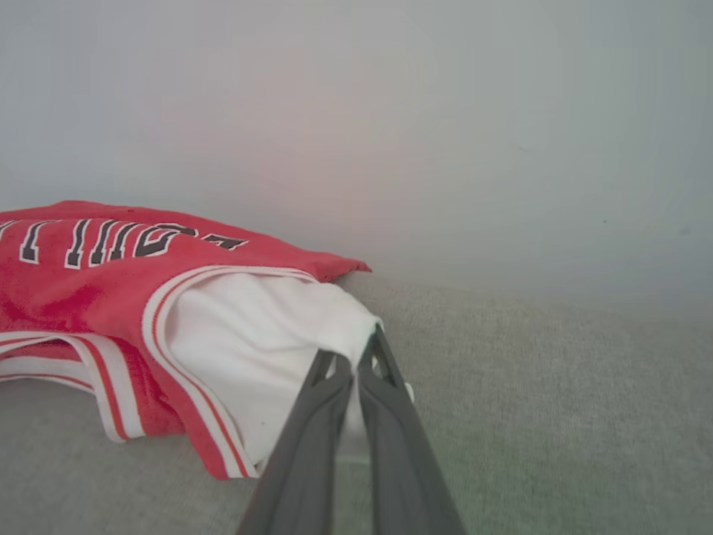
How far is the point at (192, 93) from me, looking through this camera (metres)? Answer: 0.363 m
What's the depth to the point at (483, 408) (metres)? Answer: 0.170 m
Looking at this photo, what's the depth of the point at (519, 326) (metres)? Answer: 0.203 m
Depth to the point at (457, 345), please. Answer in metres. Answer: 0.198 m
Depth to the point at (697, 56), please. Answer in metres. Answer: 0.234 m
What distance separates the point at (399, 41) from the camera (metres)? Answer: 0.281 m
